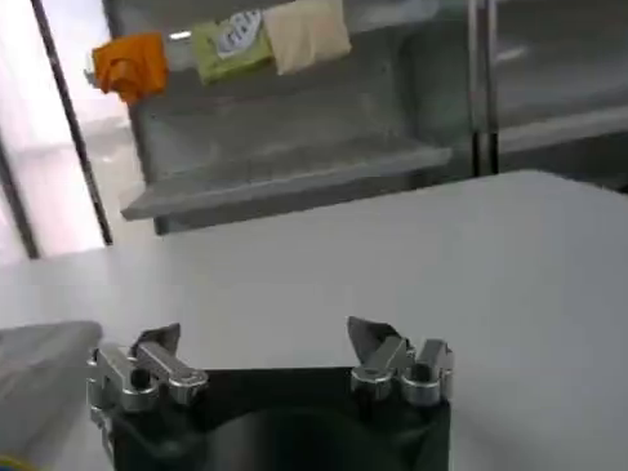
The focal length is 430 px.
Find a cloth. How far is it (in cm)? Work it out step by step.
Location: (307, 31)
Edges: (271, 43), (344, 22)
Apparent size = √((344 - 271)² + (43 - 22)²) = 76 px
Actual size ≈ 18.4 cm
Distance from the camera = focal length · actual size / apparent size = 430 · 18.4 / 76 = 104.1 cm
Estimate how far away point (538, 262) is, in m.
0.353
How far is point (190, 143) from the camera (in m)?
1.514
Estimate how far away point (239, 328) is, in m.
0.346
